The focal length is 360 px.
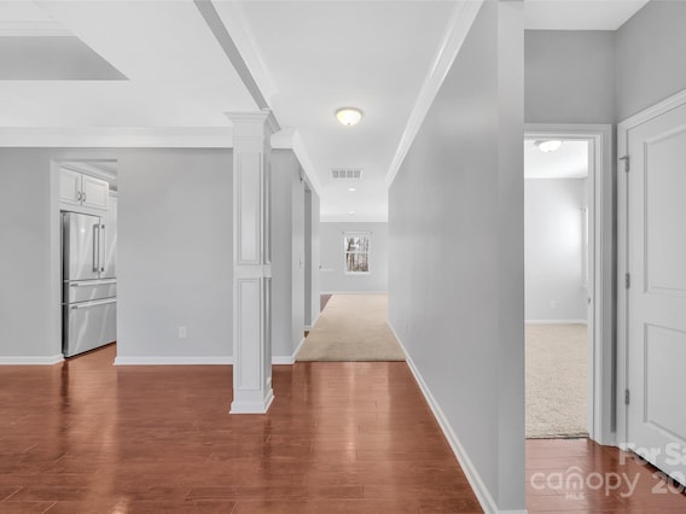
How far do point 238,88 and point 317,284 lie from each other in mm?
4659

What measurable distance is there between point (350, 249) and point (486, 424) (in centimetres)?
1125

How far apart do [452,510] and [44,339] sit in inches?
186

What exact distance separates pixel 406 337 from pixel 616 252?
2.61 m

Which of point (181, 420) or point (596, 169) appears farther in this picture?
point (181, 420)

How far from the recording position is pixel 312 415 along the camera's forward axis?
2.82m

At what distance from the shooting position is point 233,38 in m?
2.19

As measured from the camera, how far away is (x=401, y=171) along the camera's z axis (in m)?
4.75

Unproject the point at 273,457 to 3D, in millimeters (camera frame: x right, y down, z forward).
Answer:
(-420, 1228, 2236)

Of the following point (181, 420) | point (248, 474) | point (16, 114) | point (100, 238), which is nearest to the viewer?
point (248, 474)

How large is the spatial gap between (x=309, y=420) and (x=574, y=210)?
6074 millimetres

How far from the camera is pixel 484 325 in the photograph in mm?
1734

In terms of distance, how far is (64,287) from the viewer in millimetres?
4514

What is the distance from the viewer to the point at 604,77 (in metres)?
2.24

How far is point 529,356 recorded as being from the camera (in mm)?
4335

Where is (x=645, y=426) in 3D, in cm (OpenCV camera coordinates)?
(178, 99, 206)

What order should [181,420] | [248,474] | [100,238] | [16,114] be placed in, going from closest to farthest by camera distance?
[248,474] < [181,420] < [16,114] < [100,238]

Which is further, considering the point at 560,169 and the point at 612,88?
the point at 560,169

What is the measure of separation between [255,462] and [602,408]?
7.22 ft

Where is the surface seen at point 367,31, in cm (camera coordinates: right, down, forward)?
(16, -144, 231)

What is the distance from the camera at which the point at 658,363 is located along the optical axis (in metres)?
1.97

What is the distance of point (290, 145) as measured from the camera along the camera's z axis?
4.18 metres

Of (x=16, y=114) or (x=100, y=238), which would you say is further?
(x=100, y=238)
